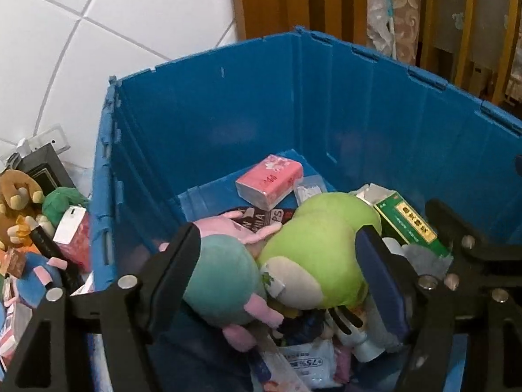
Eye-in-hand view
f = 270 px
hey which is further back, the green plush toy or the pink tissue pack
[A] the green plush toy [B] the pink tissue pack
B
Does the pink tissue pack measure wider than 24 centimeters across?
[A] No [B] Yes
A
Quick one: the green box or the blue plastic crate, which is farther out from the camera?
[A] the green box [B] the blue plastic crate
B
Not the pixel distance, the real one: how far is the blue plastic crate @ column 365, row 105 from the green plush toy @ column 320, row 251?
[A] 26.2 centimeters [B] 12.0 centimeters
A
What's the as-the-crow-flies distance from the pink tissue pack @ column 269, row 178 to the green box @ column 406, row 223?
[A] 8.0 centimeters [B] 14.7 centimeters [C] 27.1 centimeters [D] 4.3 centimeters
C
